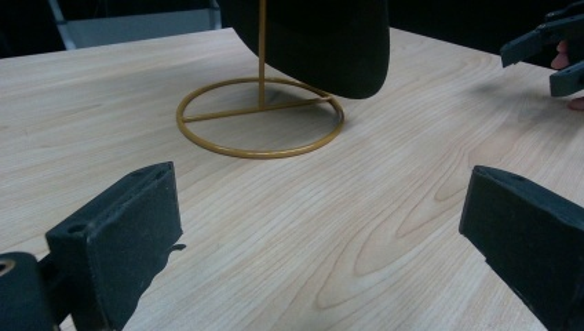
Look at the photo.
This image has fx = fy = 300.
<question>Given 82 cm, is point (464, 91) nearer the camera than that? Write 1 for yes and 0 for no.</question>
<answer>1</answer>
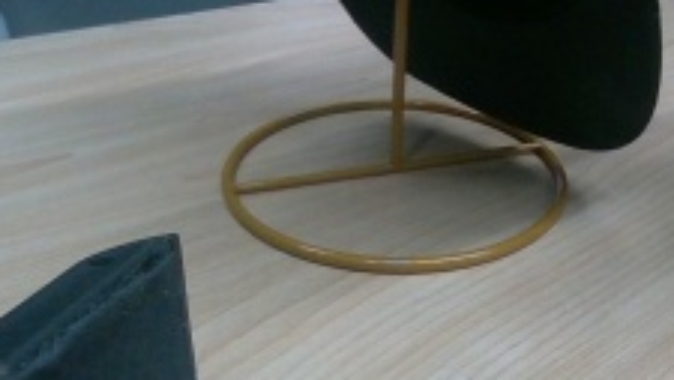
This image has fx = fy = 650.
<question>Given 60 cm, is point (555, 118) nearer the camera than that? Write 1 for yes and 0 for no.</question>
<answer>1</answer>
